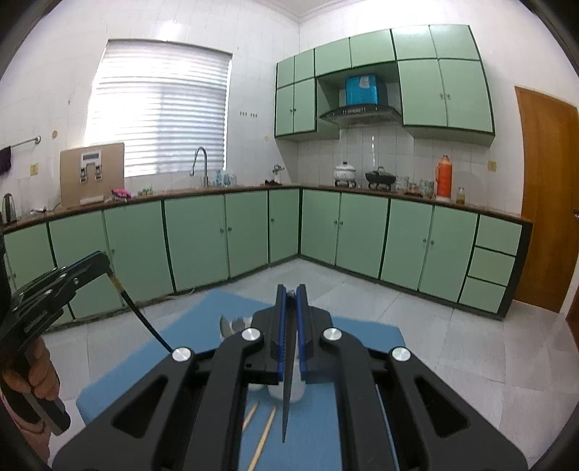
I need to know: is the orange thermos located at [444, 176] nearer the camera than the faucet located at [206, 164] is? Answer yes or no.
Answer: yes
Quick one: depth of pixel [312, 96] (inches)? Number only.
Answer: 79.1
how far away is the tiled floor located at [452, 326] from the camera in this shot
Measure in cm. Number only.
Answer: 114.5
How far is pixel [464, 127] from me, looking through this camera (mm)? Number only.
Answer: 1110
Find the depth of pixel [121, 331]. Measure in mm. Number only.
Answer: 1025
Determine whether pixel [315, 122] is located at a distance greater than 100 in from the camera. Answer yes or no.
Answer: no
